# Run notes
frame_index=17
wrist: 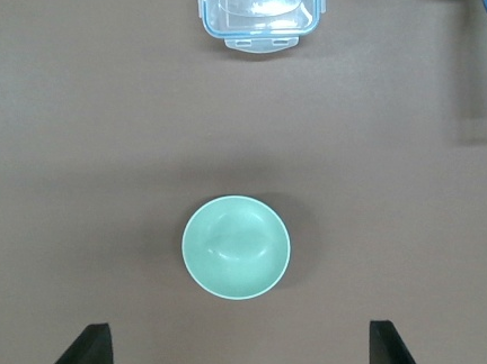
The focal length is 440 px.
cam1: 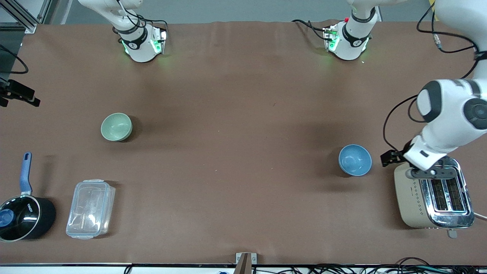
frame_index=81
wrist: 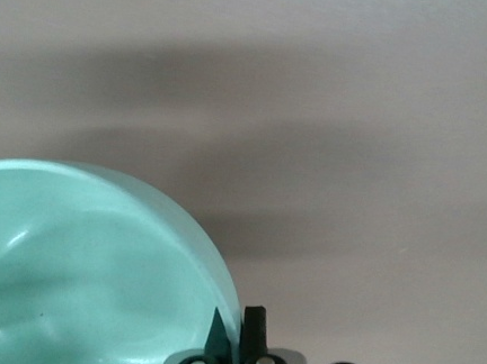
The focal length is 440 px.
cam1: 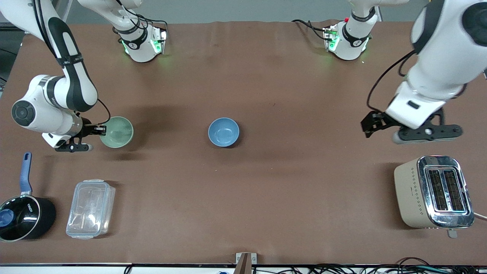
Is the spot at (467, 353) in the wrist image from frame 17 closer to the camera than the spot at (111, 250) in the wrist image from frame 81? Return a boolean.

false

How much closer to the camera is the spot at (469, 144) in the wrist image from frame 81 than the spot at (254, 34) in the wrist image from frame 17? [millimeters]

263 millimeters

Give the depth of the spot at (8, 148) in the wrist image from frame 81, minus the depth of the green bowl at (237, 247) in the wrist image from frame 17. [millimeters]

-349 millimeters

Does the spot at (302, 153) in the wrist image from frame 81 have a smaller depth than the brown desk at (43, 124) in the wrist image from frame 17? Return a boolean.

true

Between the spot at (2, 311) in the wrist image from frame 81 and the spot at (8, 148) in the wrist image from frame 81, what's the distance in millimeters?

100 millimeters

